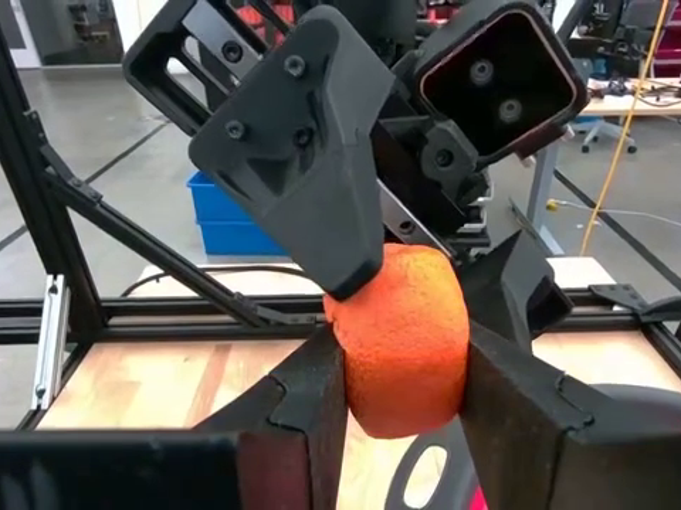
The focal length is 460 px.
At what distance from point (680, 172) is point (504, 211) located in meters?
1.664

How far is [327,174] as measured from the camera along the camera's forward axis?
0.102 meters

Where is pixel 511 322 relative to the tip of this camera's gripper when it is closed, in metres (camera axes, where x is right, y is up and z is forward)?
(0.035, 0.000, 0.020)

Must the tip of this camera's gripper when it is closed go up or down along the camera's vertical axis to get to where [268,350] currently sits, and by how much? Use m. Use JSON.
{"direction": "down", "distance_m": 0.102}

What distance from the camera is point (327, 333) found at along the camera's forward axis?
93mm

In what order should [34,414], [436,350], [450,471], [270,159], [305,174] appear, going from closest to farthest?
[436,350] < [305,174] < [270,159] < [450,471] < [34,414]

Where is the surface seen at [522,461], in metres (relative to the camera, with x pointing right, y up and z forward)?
(0.027, -0.031, 0.067)

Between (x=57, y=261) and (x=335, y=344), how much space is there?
0.561 meters

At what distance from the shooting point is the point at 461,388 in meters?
0.089

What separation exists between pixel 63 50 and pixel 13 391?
535.0cm

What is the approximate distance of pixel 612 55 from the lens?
93.18 inches

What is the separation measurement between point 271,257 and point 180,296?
1650 mm

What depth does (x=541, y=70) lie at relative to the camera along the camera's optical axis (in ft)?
0.519

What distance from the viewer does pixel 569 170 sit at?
3.318 metres

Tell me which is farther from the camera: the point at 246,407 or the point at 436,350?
the point at 436,350

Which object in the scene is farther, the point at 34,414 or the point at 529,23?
the point at 34,414

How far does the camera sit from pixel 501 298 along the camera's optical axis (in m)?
0.138

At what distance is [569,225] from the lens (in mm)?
2606

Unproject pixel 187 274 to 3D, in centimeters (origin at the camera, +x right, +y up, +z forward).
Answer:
(-18.1, -2.3, 54.8)

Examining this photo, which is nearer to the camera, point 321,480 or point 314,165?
point 321,480

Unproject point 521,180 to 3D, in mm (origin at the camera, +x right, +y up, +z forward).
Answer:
(1255, 515, 3129)

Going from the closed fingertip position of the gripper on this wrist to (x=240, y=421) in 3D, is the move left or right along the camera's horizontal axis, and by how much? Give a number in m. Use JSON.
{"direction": "left", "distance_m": 0.026}

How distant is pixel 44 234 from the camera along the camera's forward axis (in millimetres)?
528

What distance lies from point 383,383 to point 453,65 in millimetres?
123

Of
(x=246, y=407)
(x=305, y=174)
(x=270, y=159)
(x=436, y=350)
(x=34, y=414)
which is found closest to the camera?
(x=246, y=407)

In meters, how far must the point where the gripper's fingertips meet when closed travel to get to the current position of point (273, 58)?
0.080

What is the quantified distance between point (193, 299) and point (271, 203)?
566mm
